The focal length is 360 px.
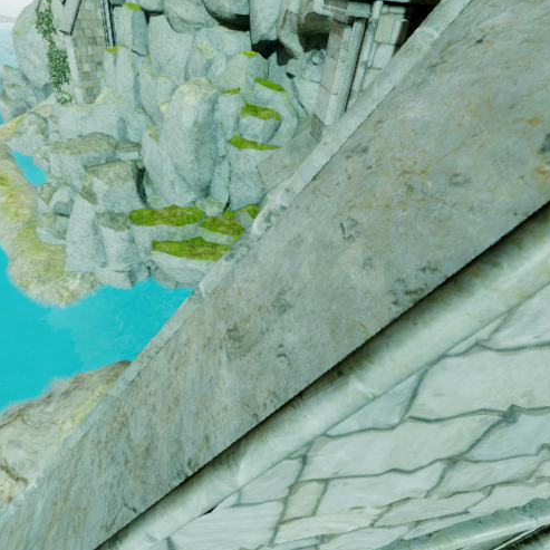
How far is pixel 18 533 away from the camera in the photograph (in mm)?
2151

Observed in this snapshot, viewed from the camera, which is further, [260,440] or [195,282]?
[195,282]

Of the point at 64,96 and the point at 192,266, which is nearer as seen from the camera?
the point at 192,266

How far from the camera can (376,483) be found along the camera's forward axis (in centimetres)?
113

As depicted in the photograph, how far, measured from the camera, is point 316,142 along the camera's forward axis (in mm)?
4800

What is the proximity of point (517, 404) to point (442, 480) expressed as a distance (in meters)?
0.45

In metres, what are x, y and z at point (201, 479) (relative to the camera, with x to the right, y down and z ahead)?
(-0.20, 0.54, 0.96)

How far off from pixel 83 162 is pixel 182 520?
19236 millimetres

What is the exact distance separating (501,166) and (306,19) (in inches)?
555

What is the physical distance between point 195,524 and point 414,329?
907 mm

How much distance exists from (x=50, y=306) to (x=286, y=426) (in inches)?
698

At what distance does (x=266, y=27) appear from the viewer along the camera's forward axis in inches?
548

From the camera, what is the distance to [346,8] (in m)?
3.65

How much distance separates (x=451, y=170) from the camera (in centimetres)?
79

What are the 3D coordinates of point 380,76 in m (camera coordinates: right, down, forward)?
(0.31, -0.59, 1.07)

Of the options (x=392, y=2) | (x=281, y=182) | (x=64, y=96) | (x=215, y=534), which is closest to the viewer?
(x=215, y=534)

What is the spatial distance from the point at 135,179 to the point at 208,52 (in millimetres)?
6490

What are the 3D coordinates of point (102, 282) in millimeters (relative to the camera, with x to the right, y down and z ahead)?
(-8399, 353, 16712)

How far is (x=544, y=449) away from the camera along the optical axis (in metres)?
1.22

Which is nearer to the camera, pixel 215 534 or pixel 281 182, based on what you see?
pixel 215 534

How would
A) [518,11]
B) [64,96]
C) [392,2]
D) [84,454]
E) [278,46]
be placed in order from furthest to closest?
[64,96], [278,46], [392,2], [84,454], [518,11]

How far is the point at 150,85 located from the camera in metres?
17.3

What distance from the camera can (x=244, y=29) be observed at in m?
15.4
